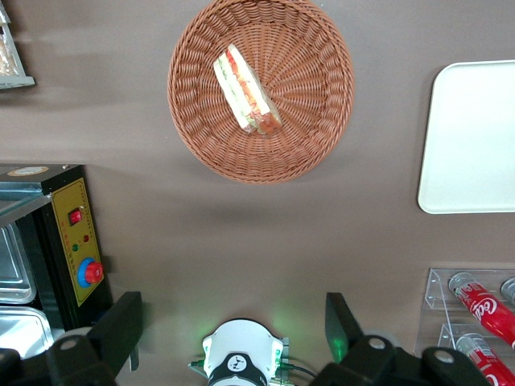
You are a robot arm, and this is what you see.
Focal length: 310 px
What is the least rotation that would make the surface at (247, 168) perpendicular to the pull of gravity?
Approx. 55 degrees
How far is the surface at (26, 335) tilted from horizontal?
Approx. 5 degrees
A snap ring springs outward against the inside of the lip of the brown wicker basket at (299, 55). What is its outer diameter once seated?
Approx. 10.8 inches
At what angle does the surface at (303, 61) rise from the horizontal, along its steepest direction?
Approx. 4 degrees
